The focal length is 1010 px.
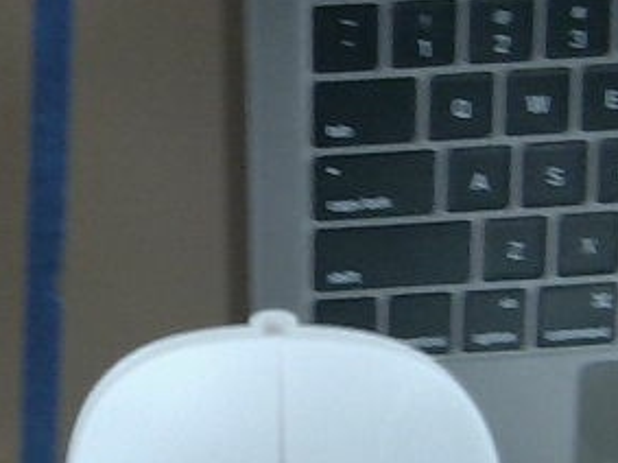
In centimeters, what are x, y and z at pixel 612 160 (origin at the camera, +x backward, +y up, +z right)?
(-26.7, 1.8, 7.7)

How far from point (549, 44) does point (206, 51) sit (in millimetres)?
85

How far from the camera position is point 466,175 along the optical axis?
0.860ft

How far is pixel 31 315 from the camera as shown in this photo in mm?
259

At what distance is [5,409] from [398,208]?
11.6 cm

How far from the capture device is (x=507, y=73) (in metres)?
0.258

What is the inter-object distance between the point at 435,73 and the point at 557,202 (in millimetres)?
47

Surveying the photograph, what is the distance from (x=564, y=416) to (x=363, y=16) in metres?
0.120

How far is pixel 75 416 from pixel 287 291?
0.066 meters

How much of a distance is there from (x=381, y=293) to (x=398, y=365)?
0.440ft

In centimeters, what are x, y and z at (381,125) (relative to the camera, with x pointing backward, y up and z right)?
(-25.6, 2.7, 1.8)

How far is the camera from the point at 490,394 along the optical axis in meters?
0.277

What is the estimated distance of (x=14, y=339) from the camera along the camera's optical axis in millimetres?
260

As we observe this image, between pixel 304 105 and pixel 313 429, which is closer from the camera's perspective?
pixel 313 429

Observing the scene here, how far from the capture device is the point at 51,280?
258 millimetres

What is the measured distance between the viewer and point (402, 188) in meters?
0.260

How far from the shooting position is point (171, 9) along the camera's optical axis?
0.810 ft

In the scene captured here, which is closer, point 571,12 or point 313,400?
point 313,400

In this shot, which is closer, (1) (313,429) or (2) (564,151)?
(1) (313,429)

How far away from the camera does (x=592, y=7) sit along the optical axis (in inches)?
10.18

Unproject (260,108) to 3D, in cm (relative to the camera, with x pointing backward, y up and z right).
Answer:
(-25.3, 3.1, -1.2)
